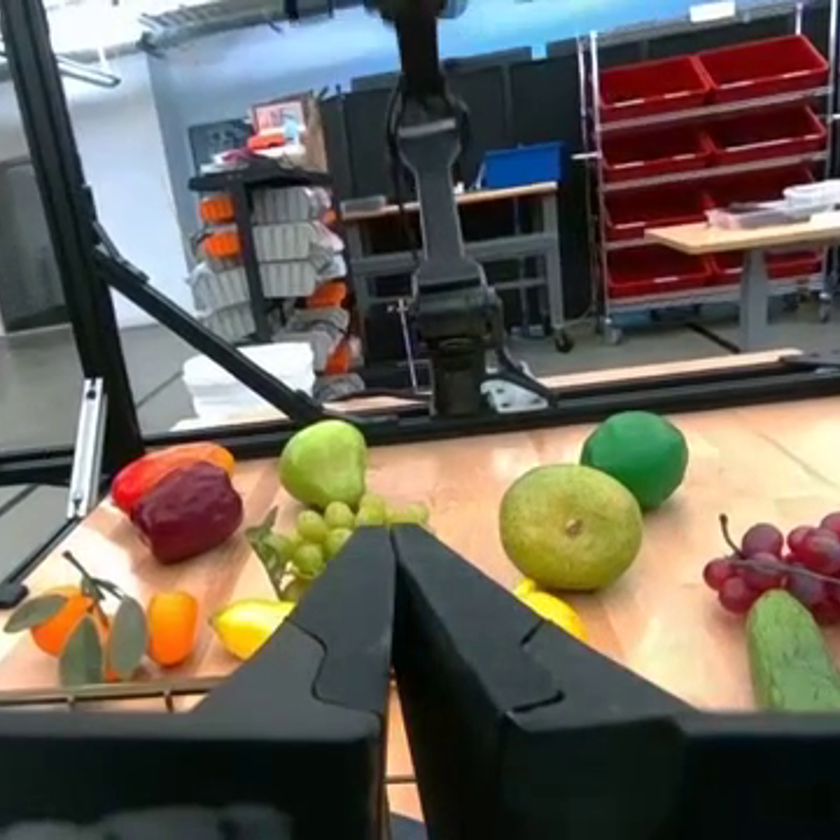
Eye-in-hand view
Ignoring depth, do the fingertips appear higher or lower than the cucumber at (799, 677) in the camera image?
higher

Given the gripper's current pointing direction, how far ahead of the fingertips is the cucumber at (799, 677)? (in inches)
5.9

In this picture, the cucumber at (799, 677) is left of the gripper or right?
right

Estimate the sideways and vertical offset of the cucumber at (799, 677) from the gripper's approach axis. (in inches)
right by 7.3; down by 5.7

